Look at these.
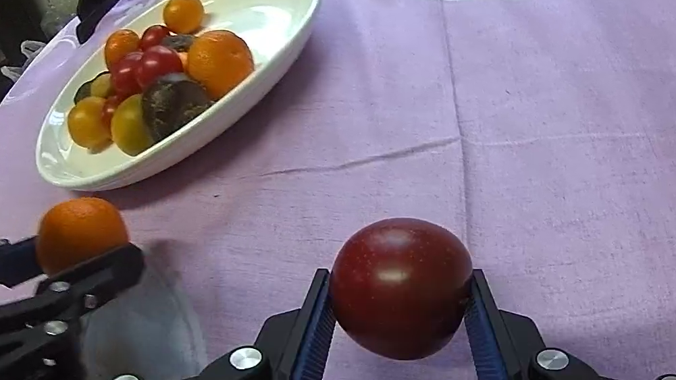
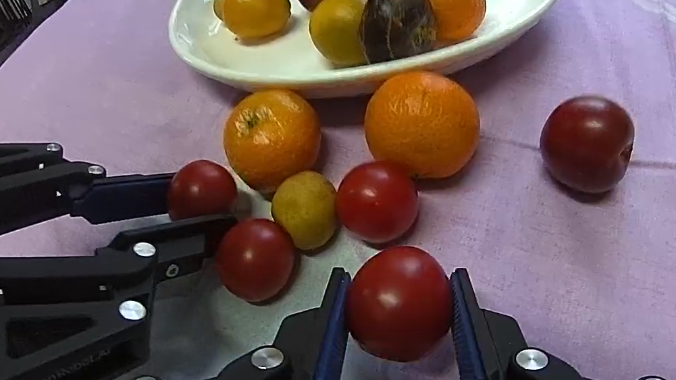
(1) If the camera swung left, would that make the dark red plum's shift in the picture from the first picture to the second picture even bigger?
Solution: yes
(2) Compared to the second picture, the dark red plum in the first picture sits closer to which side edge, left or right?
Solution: left
